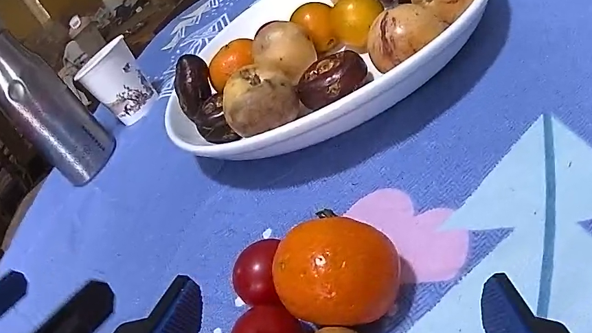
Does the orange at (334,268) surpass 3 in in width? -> No.
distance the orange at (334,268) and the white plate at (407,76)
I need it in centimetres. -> 10.0 cm.
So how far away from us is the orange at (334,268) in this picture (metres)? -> 0.132 m.
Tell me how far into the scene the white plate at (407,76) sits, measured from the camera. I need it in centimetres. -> 19.0 cm.
